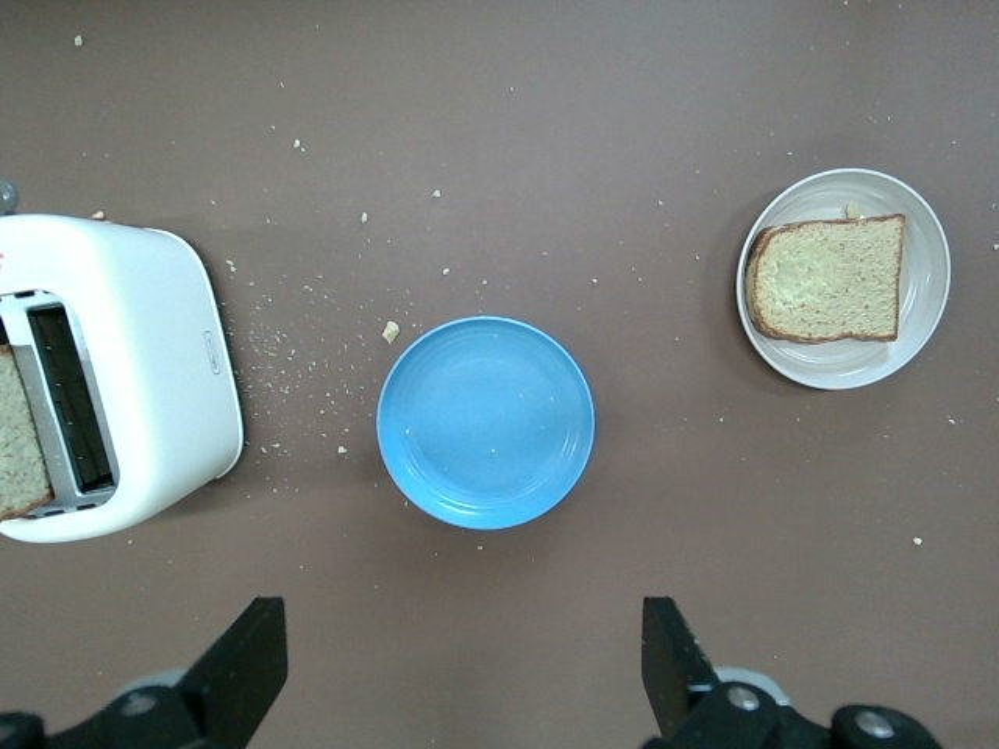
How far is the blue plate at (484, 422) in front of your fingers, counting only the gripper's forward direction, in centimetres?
40.6 centimeters.

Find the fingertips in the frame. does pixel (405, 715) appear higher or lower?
Lower.

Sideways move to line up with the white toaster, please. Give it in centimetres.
Left by 23.9 centimeters.

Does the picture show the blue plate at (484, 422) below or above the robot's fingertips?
Above.

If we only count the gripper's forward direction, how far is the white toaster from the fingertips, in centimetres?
27.0 centimeters.

